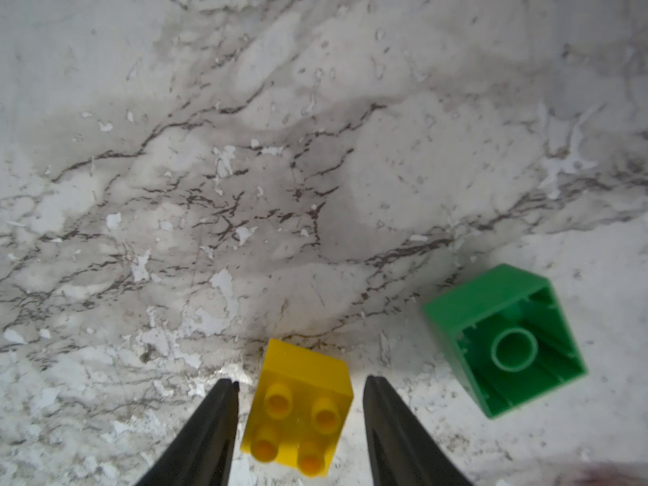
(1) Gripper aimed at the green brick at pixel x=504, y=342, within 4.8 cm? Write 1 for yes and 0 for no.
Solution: 0
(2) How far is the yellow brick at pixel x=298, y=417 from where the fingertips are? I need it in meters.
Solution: My estimate: 0.006 m.
